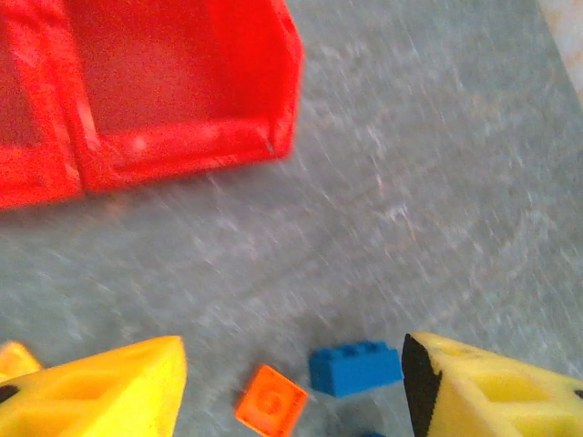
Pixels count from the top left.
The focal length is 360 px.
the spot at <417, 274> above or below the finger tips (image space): Above.
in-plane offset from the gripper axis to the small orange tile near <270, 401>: Left: 0.5 in, then down: 4.4 in.
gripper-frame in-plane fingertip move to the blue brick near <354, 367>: Right: 1.4 in, then down: 3.7 in.
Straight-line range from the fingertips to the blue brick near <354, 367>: 5.1 in.
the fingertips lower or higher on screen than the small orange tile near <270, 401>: Higher.
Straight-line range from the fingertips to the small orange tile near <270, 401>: 5.2 in.
